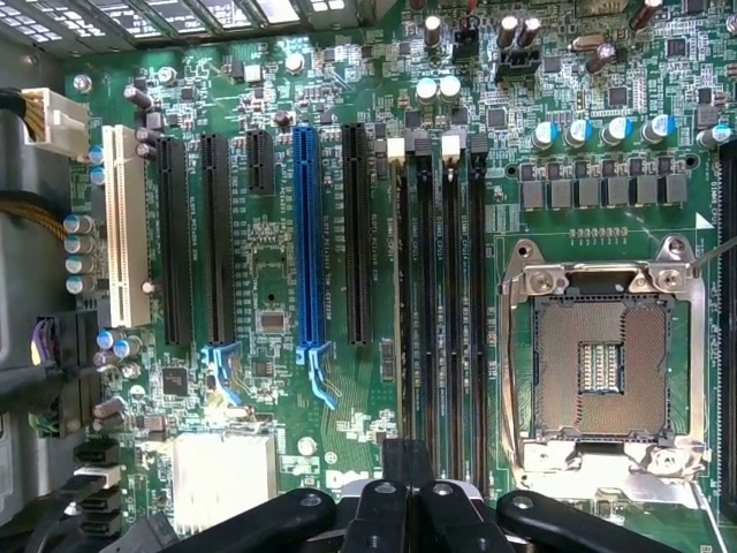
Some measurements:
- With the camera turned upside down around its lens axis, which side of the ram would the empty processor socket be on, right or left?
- Left.
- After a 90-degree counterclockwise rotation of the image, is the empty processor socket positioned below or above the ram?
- Above.
